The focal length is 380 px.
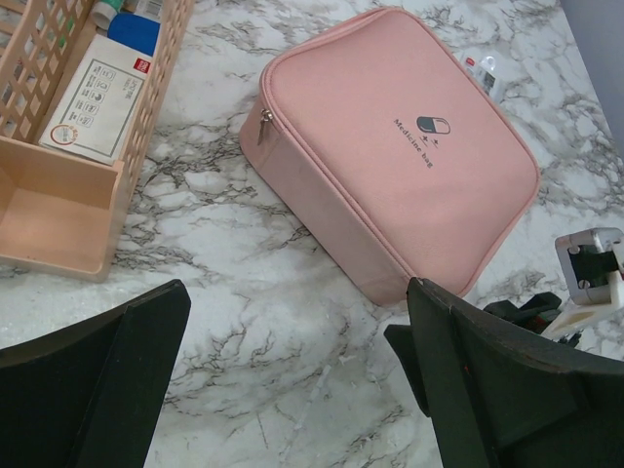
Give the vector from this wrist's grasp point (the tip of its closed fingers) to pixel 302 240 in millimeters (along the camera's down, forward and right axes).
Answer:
(-17, 235, -6)

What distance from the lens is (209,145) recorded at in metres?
0.371

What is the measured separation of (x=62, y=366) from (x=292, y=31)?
0.462m

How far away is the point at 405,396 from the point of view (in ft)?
1.263

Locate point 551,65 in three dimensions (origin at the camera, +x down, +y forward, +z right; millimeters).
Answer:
(-300, 655, 409)

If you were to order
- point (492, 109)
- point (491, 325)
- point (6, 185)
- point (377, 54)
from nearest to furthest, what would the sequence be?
point (491, 325)
point (6, 185)
point (377, 54)
point (492, 109)

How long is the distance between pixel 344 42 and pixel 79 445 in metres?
0.352

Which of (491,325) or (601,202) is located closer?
(491,325)

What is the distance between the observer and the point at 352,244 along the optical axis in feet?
1.114

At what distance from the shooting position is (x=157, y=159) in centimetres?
34.8

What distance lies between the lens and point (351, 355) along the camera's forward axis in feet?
1.224

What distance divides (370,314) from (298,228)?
0.114 m

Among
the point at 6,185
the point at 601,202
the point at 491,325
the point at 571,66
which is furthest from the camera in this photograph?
the point at 571,66

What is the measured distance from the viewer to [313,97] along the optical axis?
310 mm

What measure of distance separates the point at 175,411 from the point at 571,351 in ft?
0.984

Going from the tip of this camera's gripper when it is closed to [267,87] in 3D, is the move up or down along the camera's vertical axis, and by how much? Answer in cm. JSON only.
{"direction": "up", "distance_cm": 13.7}

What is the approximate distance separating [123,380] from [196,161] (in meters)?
0.293

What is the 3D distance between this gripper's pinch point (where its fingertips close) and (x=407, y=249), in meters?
0.180

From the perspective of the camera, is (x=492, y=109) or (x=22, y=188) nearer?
(x=22, y=188)

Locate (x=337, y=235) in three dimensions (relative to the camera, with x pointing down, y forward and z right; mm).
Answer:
(-3, 347, 20)

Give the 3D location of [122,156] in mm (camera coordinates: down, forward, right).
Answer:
(-54, 249, -127)

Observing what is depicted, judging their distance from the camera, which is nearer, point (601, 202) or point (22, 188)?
point (22, 188)

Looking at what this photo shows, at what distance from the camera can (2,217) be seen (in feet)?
0.936

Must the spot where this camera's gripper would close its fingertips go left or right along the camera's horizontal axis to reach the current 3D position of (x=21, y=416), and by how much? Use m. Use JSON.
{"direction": "left", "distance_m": 0.042}

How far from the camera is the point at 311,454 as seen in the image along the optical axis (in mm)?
335

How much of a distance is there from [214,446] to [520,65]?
0.686 meters

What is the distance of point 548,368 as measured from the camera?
0.208ft
